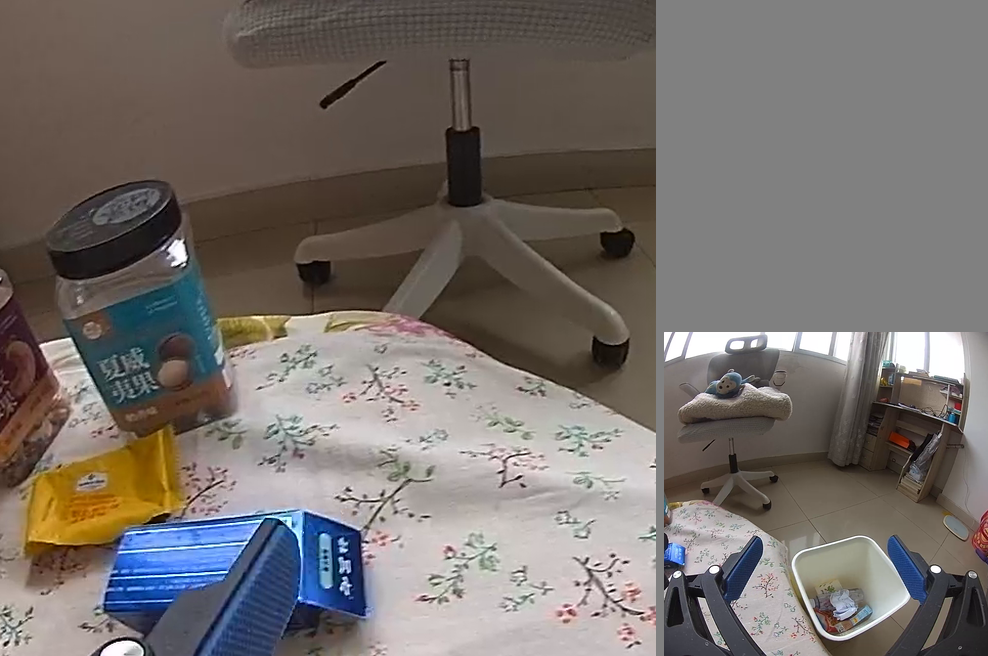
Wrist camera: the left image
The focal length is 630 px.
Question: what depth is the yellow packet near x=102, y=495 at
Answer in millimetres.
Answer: 386 mm

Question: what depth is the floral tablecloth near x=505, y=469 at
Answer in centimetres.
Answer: 35.4 cm

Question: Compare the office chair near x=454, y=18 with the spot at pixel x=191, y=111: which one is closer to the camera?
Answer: the office chair near x=454, y=18

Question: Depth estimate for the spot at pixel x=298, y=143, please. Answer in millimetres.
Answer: 1251 mm

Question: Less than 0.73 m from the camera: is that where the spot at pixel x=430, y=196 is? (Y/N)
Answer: N

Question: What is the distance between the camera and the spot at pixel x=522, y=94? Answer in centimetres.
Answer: 118.4 cm

